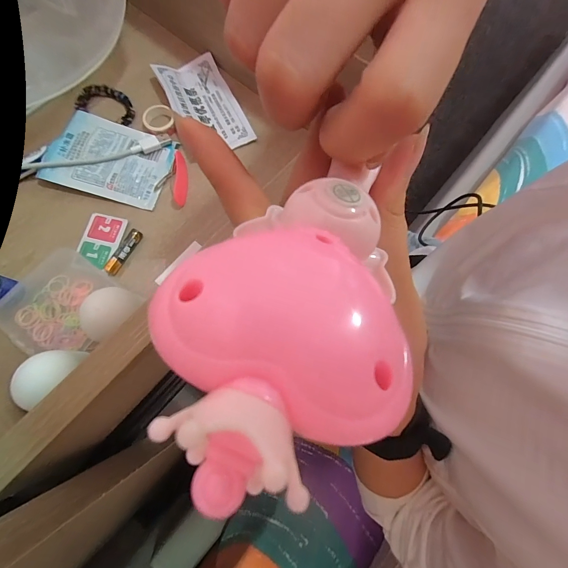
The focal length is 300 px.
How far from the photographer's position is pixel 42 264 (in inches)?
9.90

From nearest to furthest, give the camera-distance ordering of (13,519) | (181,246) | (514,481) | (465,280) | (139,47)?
1. (13,519)
2. (514,481)
3. (465,280)
4. (181,246)
5. (139,47)

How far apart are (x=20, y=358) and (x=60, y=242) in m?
0.105

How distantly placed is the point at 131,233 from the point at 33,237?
89mm

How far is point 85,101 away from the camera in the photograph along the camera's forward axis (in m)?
0.297

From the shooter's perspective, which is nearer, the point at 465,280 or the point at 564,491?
the point at 564,491

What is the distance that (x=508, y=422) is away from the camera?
154mm

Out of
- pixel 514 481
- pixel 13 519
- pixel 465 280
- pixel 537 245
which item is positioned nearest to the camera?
pixel 13 519

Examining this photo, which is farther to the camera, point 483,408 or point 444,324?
point 444,324

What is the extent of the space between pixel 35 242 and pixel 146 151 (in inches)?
4.99

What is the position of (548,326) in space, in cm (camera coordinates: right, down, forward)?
(13.6, 2.2, 15.1)

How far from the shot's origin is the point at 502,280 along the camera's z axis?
0.198 m

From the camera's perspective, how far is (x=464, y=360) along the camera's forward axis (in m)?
0.185

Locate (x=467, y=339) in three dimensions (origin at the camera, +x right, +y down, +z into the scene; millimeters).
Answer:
(116, 35, 186)

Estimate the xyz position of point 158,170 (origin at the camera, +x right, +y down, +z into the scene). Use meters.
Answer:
(-0.119, -0.108, 0.281)

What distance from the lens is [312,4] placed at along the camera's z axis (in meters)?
0.064

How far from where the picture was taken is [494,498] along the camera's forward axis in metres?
0.148

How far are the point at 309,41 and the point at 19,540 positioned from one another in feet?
0.627

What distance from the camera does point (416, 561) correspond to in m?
0.206

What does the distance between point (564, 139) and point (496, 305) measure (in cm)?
61.5

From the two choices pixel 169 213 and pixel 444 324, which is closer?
pixel 444 324

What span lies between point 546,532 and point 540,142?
688mm

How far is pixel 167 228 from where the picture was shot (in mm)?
269
